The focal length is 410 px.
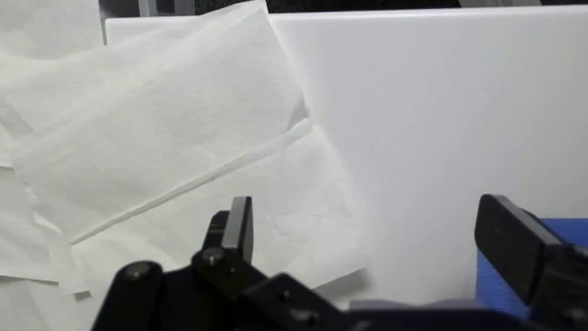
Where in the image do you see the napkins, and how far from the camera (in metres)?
(162, 118), 0.250 metres

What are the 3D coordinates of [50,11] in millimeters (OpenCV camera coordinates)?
(-148, -94, 245)

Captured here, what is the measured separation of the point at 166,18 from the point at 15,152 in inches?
5.70

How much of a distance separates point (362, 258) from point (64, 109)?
0.209 metres

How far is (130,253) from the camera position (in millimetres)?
277

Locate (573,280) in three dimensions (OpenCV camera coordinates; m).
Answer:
(0.066, 0.027, 0.099)

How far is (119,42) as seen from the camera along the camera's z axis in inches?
9.69

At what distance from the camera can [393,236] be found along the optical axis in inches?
9.44

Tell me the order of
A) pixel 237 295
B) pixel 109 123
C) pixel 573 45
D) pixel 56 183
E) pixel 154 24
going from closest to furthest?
pixel 237 295
pixel 573 45
pixel 154 24
pixel 109 123
pixel 56 183

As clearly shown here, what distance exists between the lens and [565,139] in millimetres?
206

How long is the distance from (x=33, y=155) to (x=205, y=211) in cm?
12.7

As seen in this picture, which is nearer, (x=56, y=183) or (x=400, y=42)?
(x=400, y=42)

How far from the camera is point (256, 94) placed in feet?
0.749

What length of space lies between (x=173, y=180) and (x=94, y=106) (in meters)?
0.069

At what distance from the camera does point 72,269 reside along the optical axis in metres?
0.298

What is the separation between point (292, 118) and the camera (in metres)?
0.228

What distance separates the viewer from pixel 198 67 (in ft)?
0.770

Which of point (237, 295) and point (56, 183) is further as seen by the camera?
point (56, 183)
